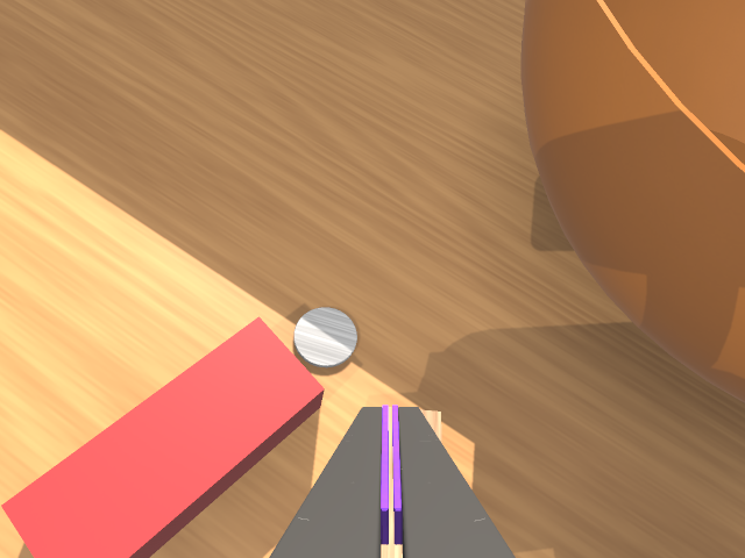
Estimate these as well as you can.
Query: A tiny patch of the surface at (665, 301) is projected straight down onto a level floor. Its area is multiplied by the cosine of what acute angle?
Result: 72 deg.
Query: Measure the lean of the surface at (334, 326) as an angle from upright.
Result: 90 deg.
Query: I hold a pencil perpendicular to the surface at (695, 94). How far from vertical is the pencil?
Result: 41 deg.
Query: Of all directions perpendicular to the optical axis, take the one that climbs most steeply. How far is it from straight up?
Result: 60 deg.
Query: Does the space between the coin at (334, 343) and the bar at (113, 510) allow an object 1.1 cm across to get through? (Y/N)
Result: N.
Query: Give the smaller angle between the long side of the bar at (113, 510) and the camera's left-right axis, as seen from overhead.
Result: 44 deg.
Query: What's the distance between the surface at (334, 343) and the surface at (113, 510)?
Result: 7.8 cm.
